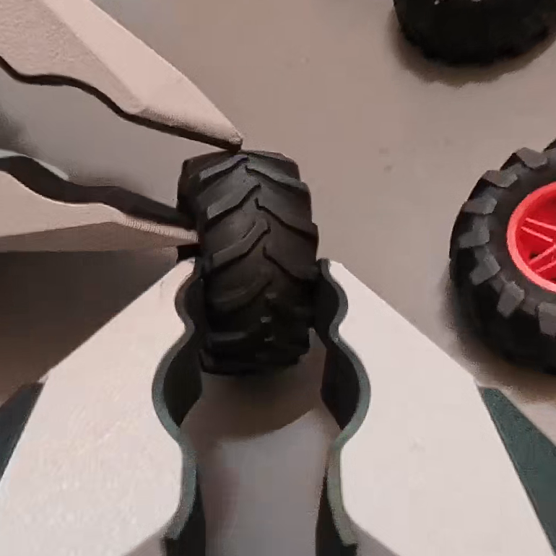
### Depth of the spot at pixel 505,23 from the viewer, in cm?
Somewhere near 17.9 cm.

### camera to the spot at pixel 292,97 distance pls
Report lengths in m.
I'd say 0.209 m.

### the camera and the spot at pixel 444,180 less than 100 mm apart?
No

